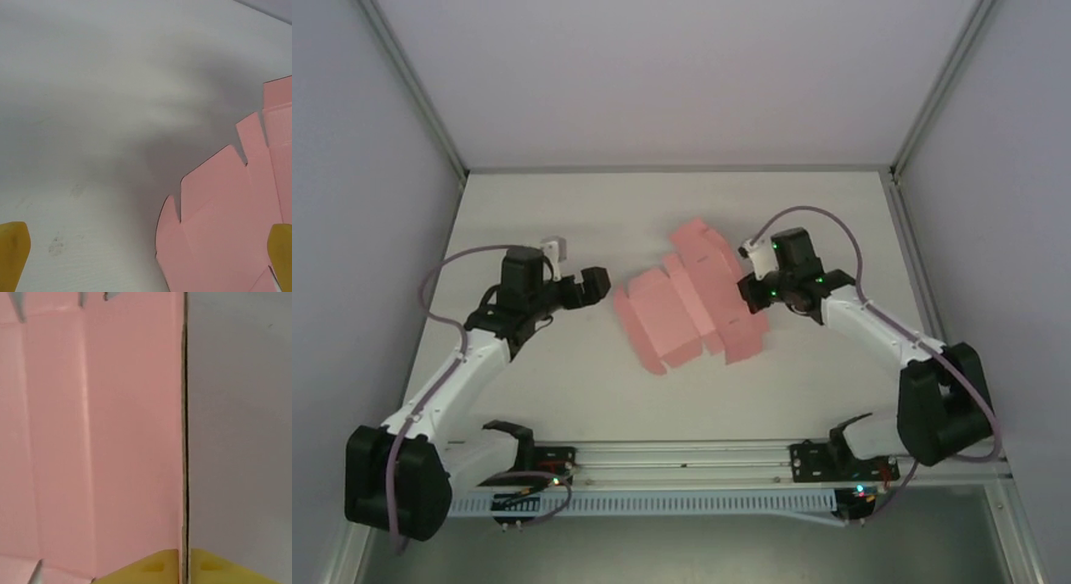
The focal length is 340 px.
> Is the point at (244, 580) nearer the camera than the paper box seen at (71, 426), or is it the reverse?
It looks like the point at (244, 580) is nearer.
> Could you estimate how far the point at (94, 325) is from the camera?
8.7 inches, roughly.
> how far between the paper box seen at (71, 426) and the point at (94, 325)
About 2.6 inches apart.
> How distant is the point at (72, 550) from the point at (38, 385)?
Around 4.3 inches.
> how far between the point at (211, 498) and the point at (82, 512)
I'd say 3.1 inches.
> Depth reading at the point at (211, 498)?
Estimated at 8.0 inches.
